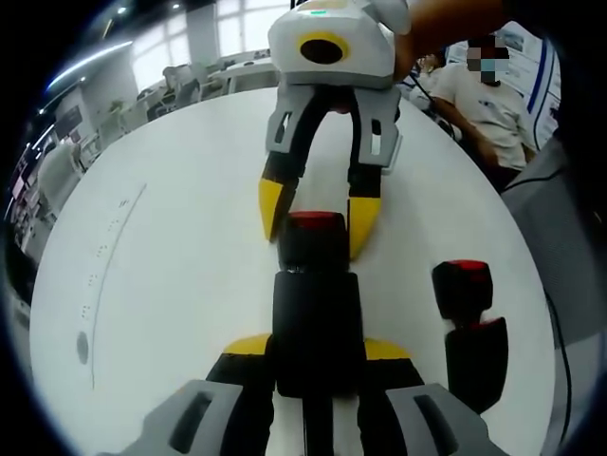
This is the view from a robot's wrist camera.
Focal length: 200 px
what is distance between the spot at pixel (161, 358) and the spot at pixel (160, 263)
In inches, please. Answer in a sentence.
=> Measured point to point, the spot at pixel (161, 358) and the spot at pixel (160, 263) are 3.5 in apart.
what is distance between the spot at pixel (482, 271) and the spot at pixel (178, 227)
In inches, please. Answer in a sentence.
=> Measured point to point, the spot at pixel (482, 271) and the spot at pixel (178, 227) are 11.1 in apart.
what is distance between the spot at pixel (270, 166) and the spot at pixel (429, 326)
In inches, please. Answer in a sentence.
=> Measured point to point, the spot at pixel (270, 166) and the spot at pixel (429, 326) are 6.8 in apart.
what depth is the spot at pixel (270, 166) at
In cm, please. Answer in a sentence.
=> The spot at pixel (270, 166) sits 14.1 cm from the camera.
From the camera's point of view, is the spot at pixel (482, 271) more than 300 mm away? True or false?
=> False
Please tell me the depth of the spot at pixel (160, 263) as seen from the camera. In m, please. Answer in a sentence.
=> The spot at pixel (160, 263) has a depth from the camera of 0.152 m.
